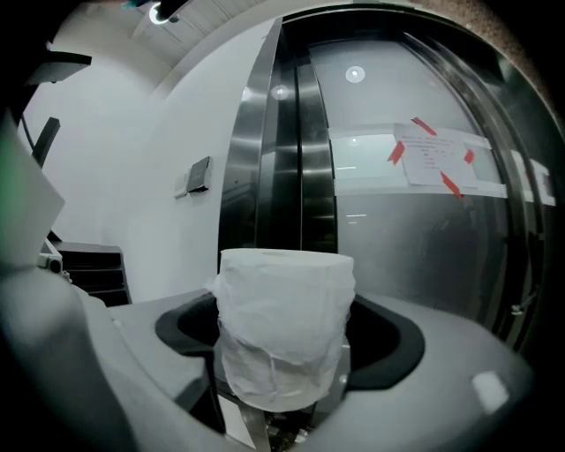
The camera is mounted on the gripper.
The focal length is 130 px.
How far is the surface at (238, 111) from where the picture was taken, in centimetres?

Approx. 23.0 centimetres

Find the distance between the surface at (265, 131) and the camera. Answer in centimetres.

Approx. 19.9 centimetres

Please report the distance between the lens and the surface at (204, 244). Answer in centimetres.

Approx. 28.9 centimetres

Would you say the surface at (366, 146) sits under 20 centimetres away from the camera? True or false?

False

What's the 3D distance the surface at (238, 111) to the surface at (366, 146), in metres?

Approx. 0.370 metres

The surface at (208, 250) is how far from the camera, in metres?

Approx. 0.280 metres

